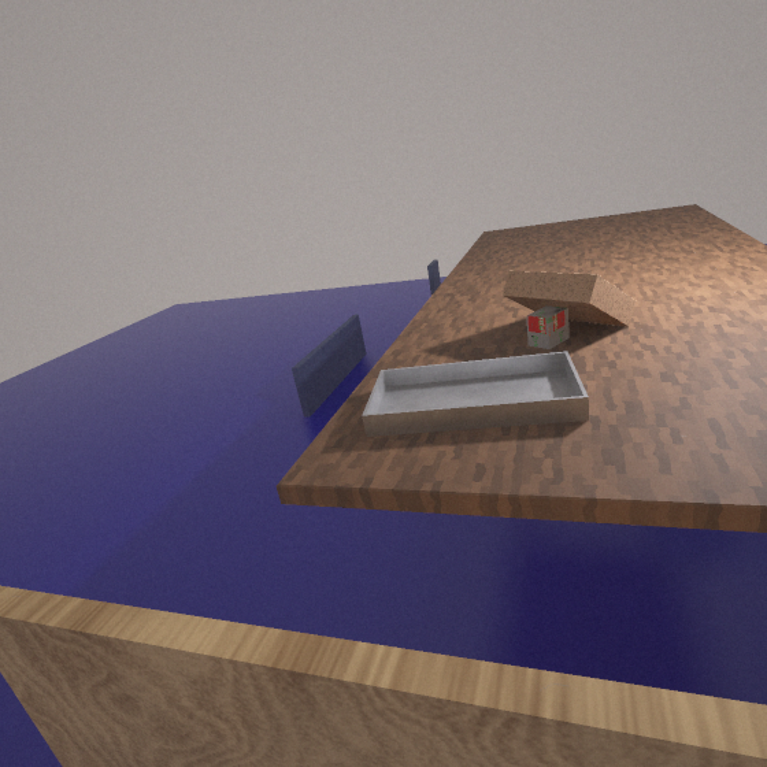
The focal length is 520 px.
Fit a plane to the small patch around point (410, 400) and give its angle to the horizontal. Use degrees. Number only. 0
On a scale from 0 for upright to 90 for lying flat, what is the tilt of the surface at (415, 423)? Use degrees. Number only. 0
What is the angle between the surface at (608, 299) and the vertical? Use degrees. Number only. 0
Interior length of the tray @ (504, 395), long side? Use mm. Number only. 276
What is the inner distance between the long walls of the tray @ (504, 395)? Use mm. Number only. 148
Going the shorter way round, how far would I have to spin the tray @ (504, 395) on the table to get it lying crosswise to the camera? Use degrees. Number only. 9
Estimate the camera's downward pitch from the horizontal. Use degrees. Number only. 23
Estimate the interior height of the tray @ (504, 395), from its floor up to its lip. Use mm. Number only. 28
